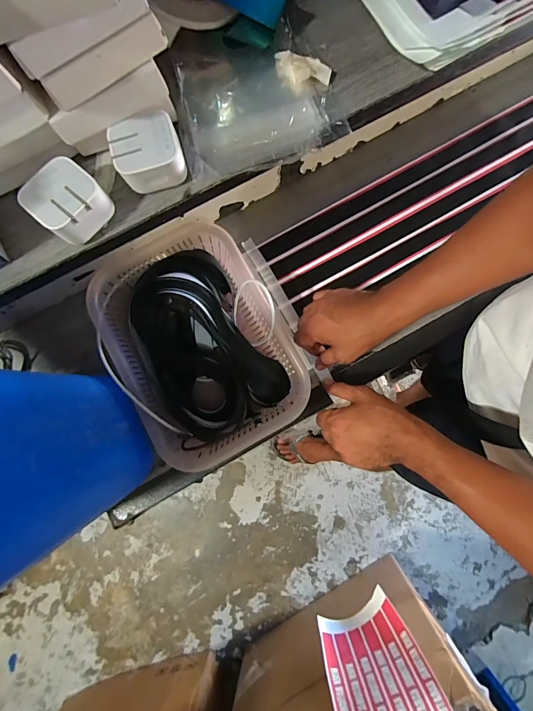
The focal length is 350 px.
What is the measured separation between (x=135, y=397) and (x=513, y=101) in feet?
2.434

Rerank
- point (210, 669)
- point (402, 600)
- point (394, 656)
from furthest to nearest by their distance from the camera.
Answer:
1. point (210, 669)
2. point (402, 600)
3. point (394, 656)

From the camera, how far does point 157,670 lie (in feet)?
3.813

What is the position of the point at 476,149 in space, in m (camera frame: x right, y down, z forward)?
(0.339, -0.334, 0.537)

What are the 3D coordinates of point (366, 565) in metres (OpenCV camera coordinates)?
(0.340, 0.701, 1.224)

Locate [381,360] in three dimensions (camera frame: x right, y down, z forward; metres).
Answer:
(0.178, 0.006, 0.539)

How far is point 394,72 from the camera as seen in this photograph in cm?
26.1

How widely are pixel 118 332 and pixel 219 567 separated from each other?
1.073m

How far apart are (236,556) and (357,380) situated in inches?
38.54

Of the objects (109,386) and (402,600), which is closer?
(109,386)

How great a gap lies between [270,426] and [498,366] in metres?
0.306

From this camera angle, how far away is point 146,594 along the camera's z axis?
1.269 m

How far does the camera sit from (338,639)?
0.893m

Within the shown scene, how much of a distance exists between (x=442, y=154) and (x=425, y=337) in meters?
0.301

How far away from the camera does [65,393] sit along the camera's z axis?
361 millimetres

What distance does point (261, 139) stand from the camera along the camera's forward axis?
0.258 m

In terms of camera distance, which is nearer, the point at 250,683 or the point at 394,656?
the point at 394,656

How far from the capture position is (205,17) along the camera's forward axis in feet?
0.834

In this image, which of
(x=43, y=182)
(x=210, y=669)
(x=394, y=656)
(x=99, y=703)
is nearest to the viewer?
(x=43, y=182)

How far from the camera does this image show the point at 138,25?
0.671 feet

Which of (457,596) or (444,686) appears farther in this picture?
(457,596)

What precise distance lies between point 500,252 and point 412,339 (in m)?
0.217

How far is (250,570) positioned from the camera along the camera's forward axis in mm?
1253
